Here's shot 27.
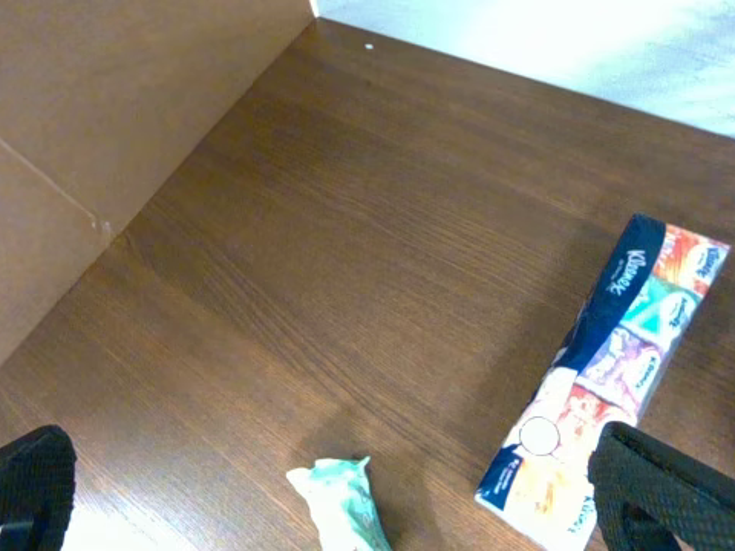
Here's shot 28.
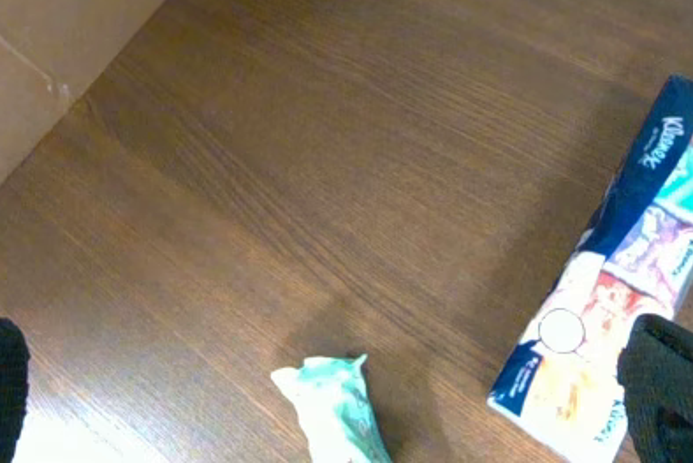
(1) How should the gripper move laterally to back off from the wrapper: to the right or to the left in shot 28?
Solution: left
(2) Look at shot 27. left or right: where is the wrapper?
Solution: right
